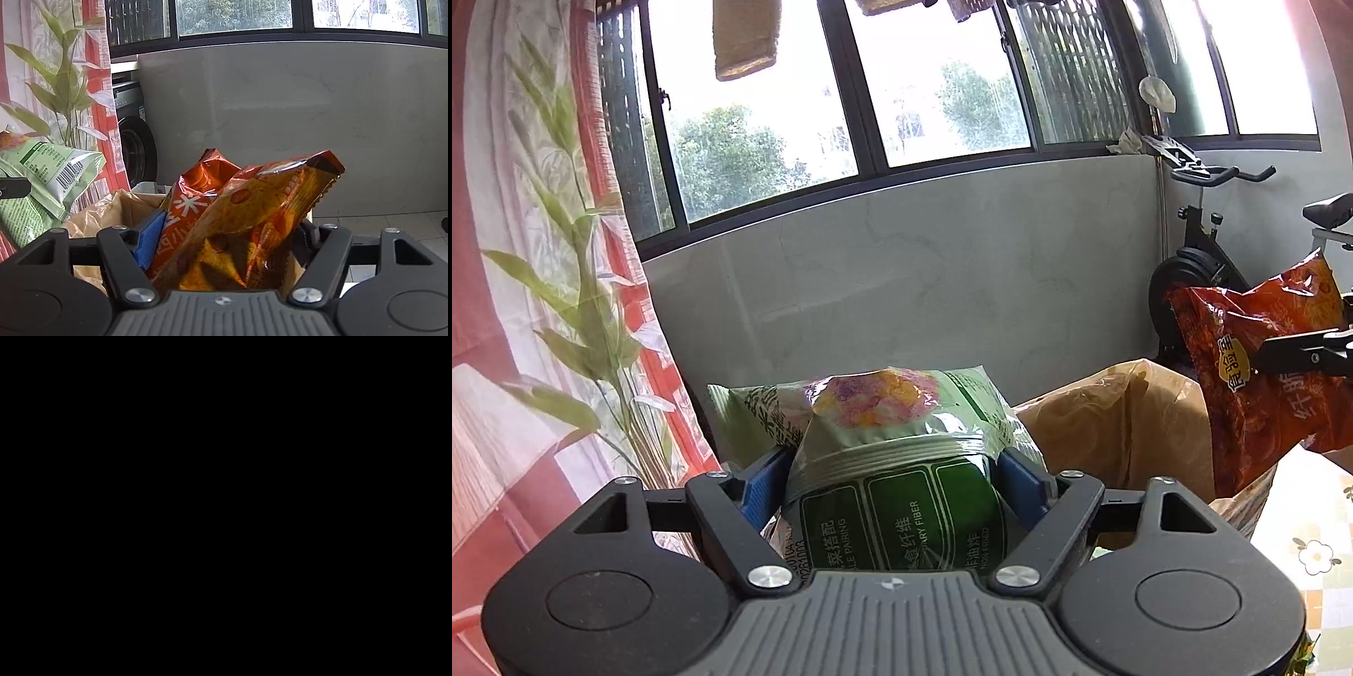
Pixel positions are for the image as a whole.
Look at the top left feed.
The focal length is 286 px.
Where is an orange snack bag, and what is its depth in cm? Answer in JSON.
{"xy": [244, 216], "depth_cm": 10.7}
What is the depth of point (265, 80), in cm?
140.6
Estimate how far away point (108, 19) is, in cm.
167.5
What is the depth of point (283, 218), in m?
0.11
